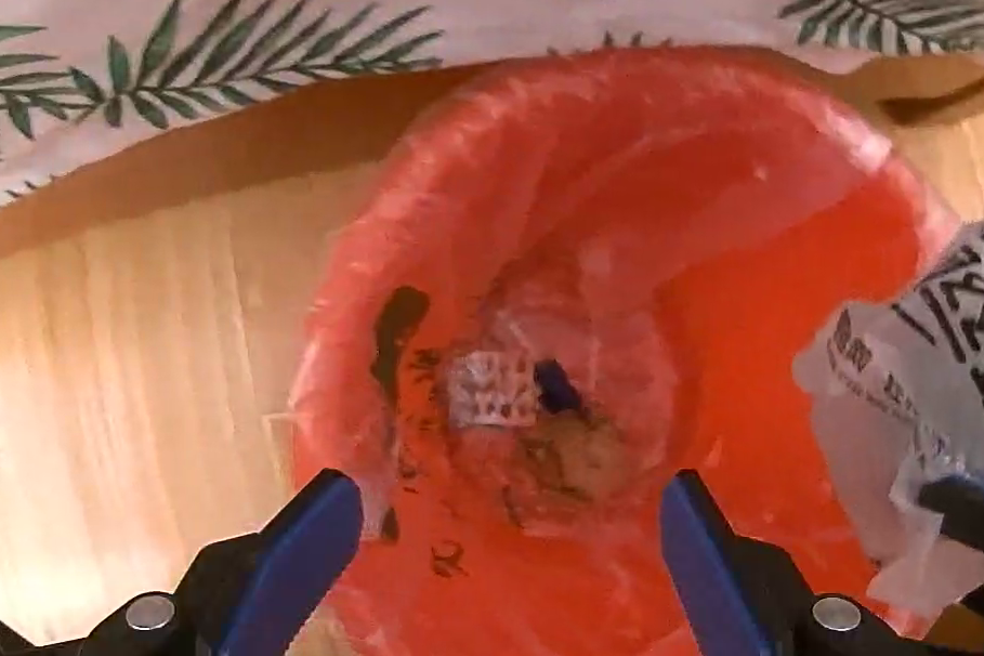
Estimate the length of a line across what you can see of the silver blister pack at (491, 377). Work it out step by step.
Actual size ≈ 5.4 cm
Opposite edges: (491, 348), (492, 427)
Size in pixels = √((492 - 491)² + (427 - 348)²) = 79 px
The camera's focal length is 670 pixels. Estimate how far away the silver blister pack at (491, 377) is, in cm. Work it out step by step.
Depth = focal length × actual size / size in pixels = 670 × 5.4 / 79 = 45.8 cm
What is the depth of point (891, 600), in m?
0.123
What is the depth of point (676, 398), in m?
0.472
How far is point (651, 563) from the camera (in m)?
0.392
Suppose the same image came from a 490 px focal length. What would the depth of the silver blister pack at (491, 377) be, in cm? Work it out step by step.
Depth = focal length × actual size / size in pixels = 490 × 5.4 / 79 = 33.5 cm
